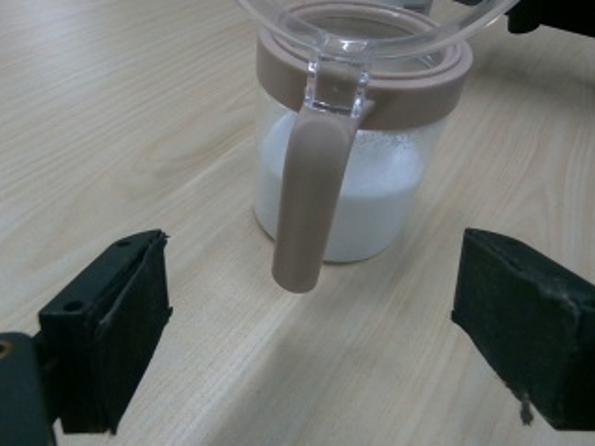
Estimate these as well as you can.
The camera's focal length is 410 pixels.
The camera is separated from pixel [311, 335] by 167 mm.
The depth of pixel [456, 381] is 160 mm.
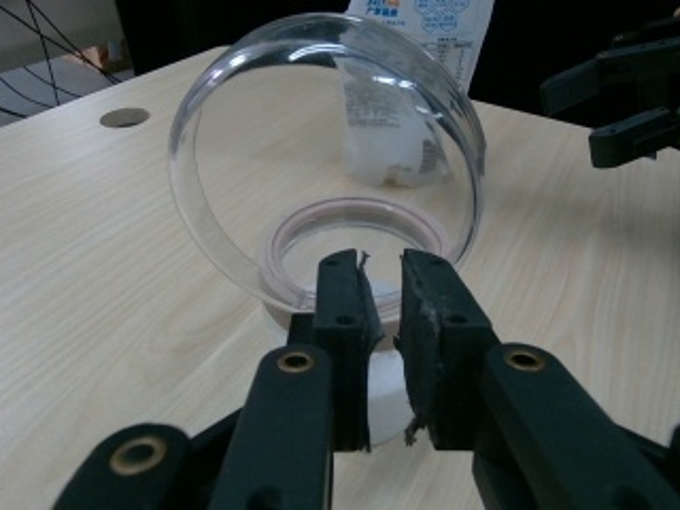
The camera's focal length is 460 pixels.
The camera is separated from pixel [113, 285] by 293 mm.
The depth of pixel [506, 400] is 64 mm.
